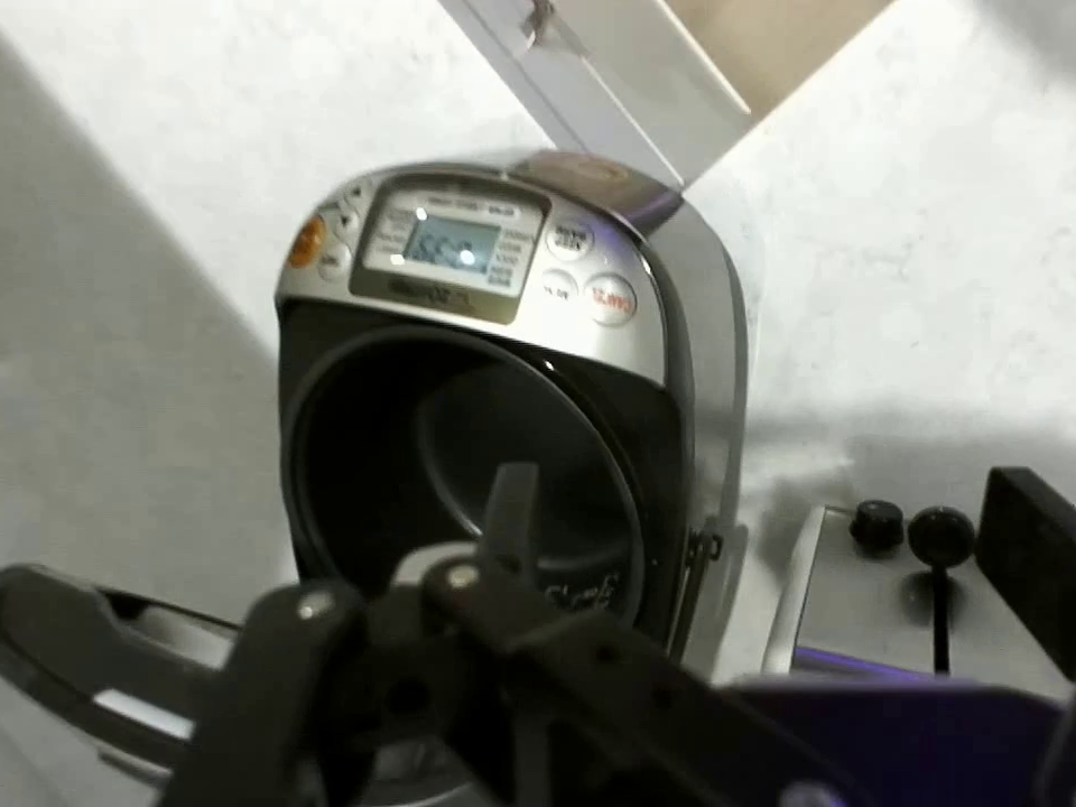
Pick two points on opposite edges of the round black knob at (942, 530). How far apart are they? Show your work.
Actual size ≈ 3.1 cm
Edge pixels: (942, 507), (942, 568)
Apparent size = 568 − 507 = 61 px
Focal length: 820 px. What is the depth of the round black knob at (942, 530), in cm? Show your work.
Distance = focal length × actual size / apparent size = 820 × 3.1 / 61 = 41.7 cm
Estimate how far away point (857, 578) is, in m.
0.426
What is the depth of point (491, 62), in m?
0.496
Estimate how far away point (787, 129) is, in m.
0.454
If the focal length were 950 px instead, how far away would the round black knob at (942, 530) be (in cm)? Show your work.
Distance = focal length × actual size / apparent size = 950 × 3.1 / 61 = 48.3 cm
